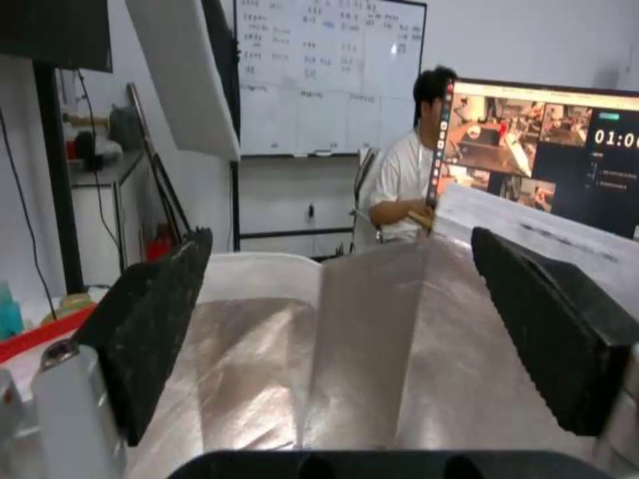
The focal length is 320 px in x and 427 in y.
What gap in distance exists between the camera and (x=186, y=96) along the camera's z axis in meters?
1.50

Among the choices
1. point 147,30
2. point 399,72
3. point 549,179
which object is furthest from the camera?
point 399,72

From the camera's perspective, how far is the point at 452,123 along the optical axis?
4.003 feet

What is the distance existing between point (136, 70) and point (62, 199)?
1.61m

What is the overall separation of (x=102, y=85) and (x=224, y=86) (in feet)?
4.70

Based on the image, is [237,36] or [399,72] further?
[399,72]

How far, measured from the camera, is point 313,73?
8.588 ft

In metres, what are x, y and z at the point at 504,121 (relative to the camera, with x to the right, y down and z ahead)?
(0.660, -0.311, 1.152)

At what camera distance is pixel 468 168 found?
1185mm

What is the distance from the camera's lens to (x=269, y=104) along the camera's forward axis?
2566mm

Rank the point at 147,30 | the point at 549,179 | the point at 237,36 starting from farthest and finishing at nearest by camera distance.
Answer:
the point at 237,36 → the point at 147,30 → the point at 549,179

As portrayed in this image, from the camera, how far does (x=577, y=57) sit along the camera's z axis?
3538 mm

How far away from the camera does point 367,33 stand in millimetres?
2685

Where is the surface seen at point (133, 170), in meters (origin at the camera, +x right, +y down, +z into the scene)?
(-1.145, -0.308, 1.985)

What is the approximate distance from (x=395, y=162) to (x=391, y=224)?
0.921 feet

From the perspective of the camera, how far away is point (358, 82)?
277.4cm

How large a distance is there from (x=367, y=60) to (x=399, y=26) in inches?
14.14

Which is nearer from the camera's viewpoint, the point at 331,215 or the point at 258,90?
the point at 258,90

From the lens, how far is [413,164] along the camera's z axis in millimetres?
1858

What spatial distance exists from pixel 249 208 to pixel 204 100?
1453 millimetres

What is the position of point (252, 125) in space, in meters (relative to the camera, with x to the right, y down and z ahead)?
(-0.530, -0.662, 2.556)

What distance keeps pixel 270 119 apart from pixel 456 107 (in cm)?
168.1

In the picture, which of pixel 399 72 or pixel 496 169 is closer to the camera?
pixel 496 169
